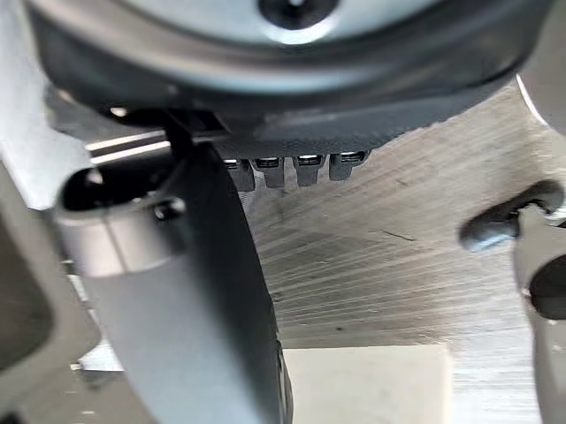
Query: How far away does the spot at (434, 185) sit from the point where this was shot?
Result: The spot at (434, 185) sits about 0.555 metres away.
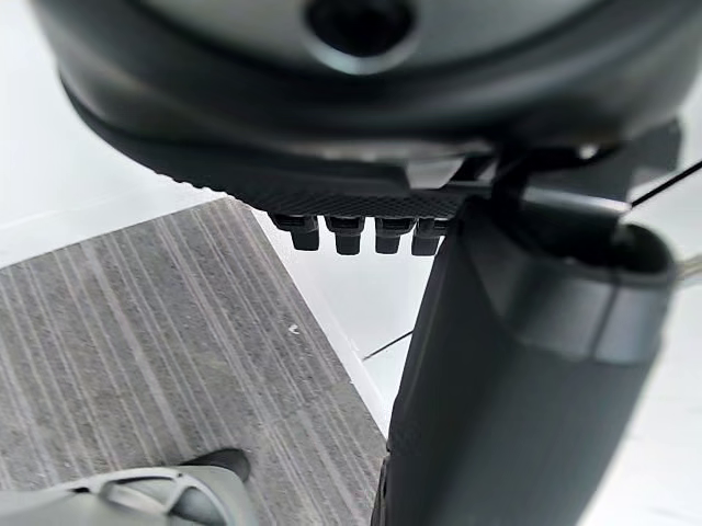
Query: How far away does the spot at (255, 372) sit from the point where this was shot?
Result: The spot at (255, 372) sits about 0.568 metres away.
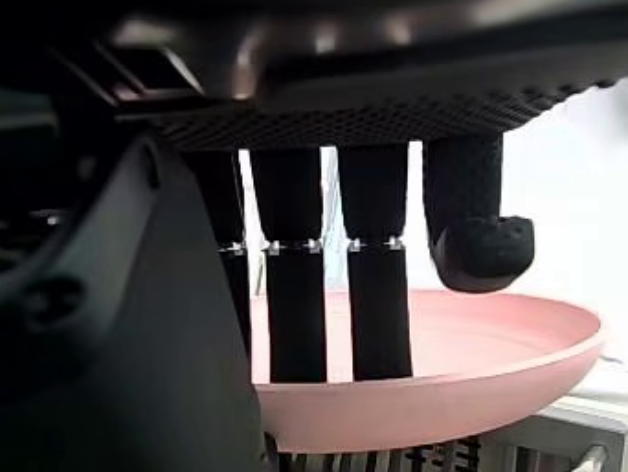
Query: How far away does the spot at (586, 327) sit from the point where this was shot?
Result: The spot at (586, 327) sits about 0.185 metres away.
